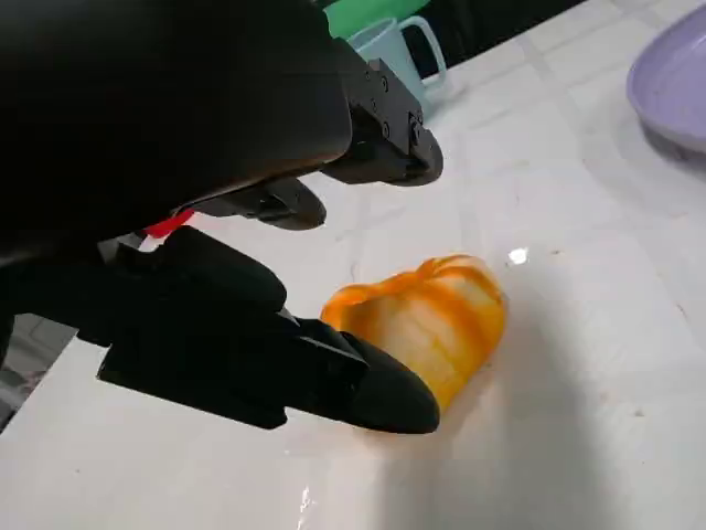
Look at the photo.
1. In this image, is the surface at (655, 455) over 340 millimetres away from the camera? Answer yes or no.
No.
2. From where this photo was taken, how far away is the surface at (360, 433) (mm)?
Approx. 222 millimetres.
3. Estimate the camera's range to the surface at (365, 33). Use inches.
Approx. 16.7 inches.
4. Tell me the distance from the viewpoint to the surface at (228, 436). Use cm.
Approx. 27.2 centimetres.
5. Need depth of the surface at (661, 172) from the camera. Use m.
Approx. 0.237 metres.
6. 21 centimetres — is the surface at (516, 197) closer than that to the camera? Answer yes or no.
No.
